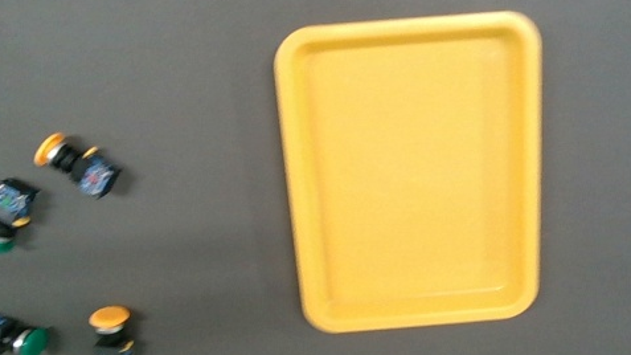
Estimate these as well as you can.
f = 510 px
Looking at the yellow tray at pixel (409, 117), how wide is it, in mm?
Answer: roughly 268 millimeters
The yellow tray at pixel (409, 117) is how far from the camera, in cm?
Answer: Its depth is about 55.3 centimeters.
